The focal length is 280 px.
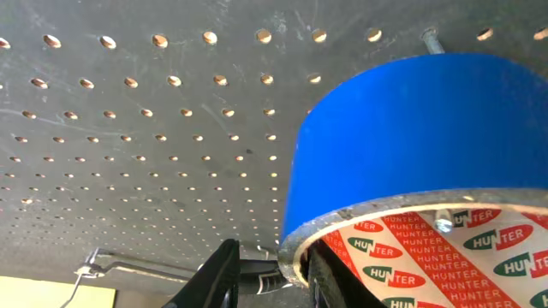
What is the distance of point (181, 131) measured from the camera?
135mm

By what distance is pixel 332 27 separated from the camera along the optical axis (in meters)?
0.089

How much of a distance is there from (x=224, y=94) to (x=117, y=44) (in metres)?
0.041

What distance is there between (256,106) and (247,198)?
0.315 ft

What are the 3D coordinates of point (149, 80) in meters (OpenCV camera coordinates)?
(-0.048, -0.029, 0.108)

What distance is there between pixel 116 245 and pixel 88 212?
0.301ft

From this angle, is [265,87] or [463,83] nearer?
[463,83]

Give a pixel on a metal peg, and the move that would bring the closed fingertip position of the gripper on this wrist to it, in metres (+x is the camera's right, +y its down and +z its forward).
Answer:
(430, 38), offset (0.051, -0.069, -0.010)

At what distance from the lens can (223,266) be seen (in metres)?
0.073

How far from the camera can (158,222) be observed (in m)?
0.240

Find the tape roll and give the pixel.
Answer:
(428, 128)

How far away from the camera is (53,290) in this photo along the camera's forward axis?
0.501m

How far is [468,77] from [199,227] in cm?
22.5

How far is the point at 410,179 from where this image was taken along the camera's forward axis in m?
0.063

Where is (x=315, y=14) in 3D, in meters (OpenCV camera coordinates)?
(0.013, -0.044, 0.086)

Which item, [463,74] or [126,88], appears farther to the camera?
[126,88]

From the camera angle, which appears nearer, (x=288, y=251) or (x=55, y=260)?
(x=288, y=251)

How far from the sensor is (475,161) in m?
0.061

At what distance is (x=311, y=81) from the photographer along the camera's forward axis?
0.109 metres
